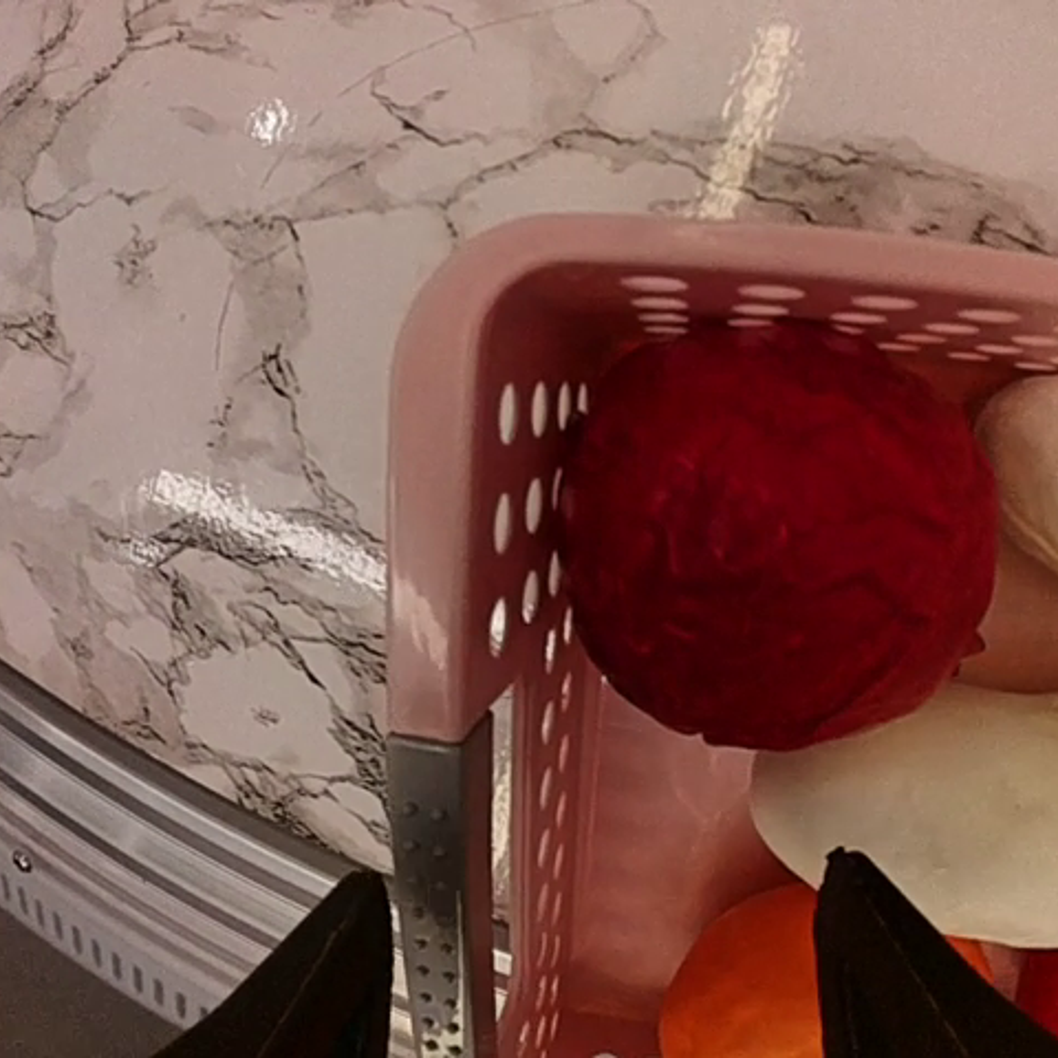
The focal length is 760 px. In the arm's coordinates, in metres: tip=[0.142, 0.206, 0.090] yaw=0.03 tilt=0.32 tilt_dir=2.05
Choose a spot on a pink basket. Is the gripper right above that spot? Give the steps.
Pink basket: pixel (430, 486)
Spot straight below the gripper: (643, 681)
Offset right in the image ~ -0.019 m
Offset up in the image ~ 0.056 m
Image right, in the arm's axes = (cos(yaw), sin(yaw)) = (cos(0.03), sin(0.03)) = (1.000, 0.030)
Image up, in the arm's axes = (-sin(yaw), cos(yaw)) = (-0.030, 1.000)
Move = offset right * image right + offset up * image up = -0.019 * (1.000, 0.030) + 0.056 * (-0.030, 1.000) = (-0.021, 0.055) m
Goal = tip + move = (0.142, 0.206) + (-0.021, 0.055) = (0.121, 0.261) m
Distance to move = sqrt((-0.021)**2 + 0.055**2) = 0.059 m
Lined up (within 0.02 m)? 0.059 >= 0.02, so no
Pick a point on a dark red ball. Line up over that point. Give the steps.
Dark red ball: pixel (783, 530)
Spot straight below the gripper: (643, 681)
Offset right in the image ~ 0.022 m
Offset up in the image ~ 0.049 m
Image right, in the arm's axes = (cos(yaw), sin(yaw)) = (cos(0.03), sin(0.03)) = (1.000, 0.030)
Image up, in the arm's axes = (-sin(yaw), cos(yaw)) = (-0.030, 1.000)
Move = offset right * image right + offset up * image up = 0.022 * (1.000, 0.030) + 0.049 * (-0.030, 1.000) = (0.021, 0.050) m
Goal = tip + move = (0.142, 0.206) + (0.021, 0.050) = (0.163, 0.256) m
Distance to move = sqrt(0.021**2 + 0.050**2) = 0.054 m
Lined up already (within 0.02 m)? 0.054 >= 0.02, so no
